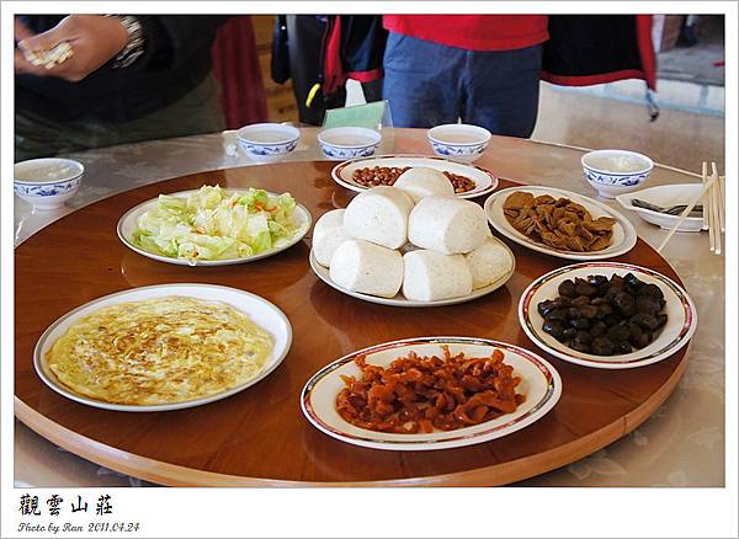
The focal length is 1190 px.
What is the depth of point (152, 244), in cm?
142.2
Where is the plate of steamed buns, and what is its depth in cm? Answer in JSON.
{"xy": [409, 247], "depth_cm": 131.7}
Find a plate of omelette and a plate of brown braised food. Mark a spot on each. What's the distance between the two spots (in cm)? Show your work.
Plate of omelette: pixel (161, 346), depth: about 119.3 cm
Plate of brown braised food: pixel (429, 394), depth: about 111.0 cm
Offset in the image plane: about 26.7 cm
Depth offset = 119.3 - 111.0 = 8.3 cm
Straight-line distance = sqrt(offset in the image plane^2 + depth offset^2) = sqrt(26.7^2 + 8.3^2) = 28.0 cm
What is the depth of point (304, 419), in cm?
111.0
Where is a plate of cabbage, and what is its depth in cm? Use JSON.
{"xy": [213, 225], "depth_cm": 141.7}
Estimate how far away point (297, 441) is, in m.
1.083
